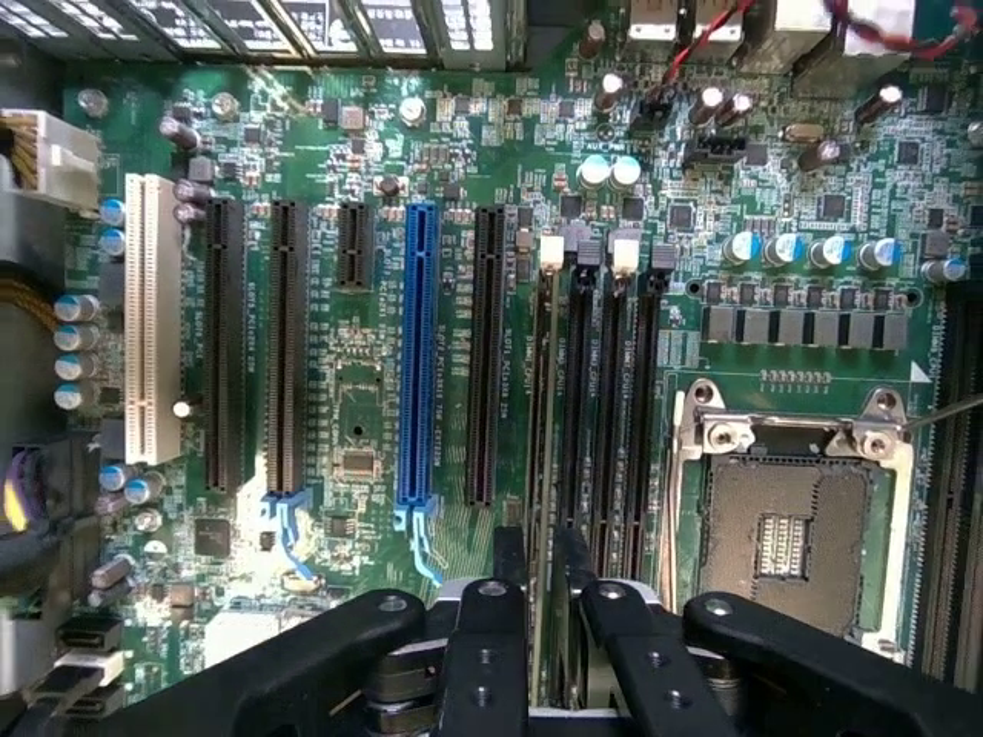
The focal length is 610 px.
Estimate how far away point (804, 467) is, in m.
0.18
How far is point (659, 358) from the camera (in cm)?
18.5
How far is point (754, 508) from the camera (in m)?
0.19
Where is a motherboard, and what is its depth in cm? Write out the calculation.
Location: (421, 310)
Edges: (90, 370), (940, 358)
Size in pixels = sqrt((940 - 90)**2 + (370 - 358)**2) = 850 px
Physical size ~ 26.4 cm
Distance from the camera = focal length * physical size / size in pixels = 610 * 26.4 / 850 = 18.9 cm
